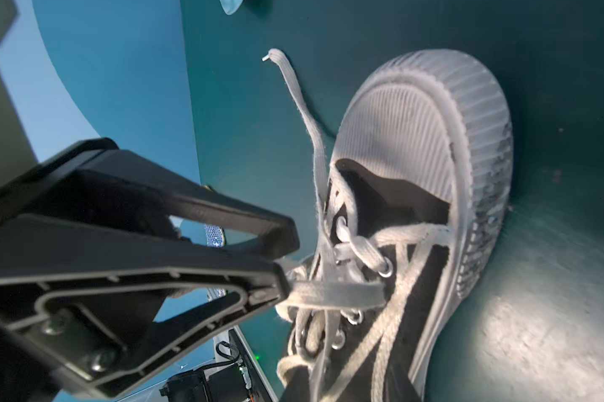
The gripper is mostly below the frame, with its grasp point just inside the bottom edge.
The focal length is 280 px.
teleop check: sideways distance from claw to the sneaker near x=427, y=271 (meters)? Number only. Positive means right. 0.036
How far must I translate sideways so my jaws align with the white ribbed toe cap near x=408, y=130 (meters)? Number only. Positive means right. 0.027
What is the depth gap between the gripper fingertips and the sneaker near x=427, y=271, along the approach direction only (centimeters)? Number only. 3.2
